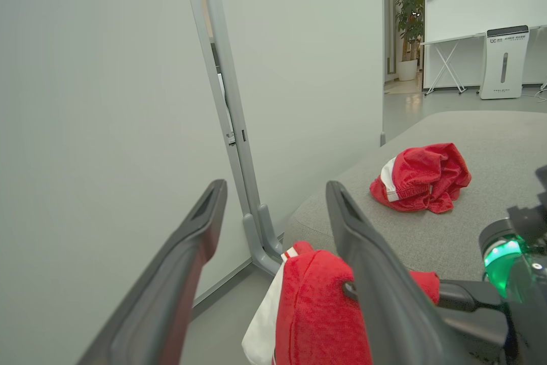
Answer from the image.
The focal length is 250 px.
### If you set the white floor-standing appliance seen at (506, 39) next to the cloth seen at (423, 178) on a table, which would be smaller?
The cloth.

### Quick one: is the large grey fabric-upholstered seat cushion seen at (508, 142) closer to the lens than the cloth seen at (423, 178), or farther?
Farther.

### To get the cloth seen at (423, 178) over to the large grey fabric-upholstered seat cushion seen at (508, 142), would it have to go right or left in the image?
Right.

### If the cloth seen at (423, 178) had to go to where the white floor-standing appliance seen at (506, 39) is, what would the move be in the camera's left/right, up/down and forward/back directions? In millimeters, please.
2202 millimetres right / 1421 millimetres up / 2016 millimetres forward.

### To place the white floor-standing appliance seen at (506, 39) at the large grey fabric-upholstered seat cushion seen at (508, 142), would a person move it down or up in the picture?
Down.

